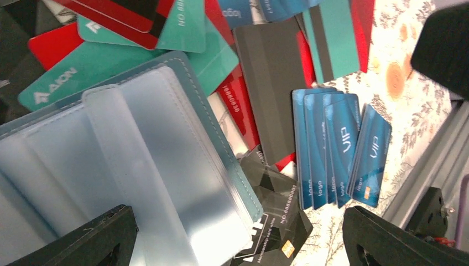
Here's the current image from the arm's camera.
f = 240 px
Operator: The arm nudges the wallet seen at (124, 145) directly toward the red card seen at (51, 45). In which image direction does the wallet seen at (124, 145) move, right or left?
Robot: left
Operator: Would the black card seen at (272, 48) have to move leftward in the image to sit directly above or below the wallet seen at (124, 145)?
Robot: yes
Operator: Moving a pointer rightward across the image, is the red card seen at (51, 45) reached after the black card seen at (272, 48)?
Robot: no
Operator: In a top-to-bottom list of what's in the photo, would the wallet seen at (124, 145) be placed ahead of the red card seen at (51, 45)?
Robot: no
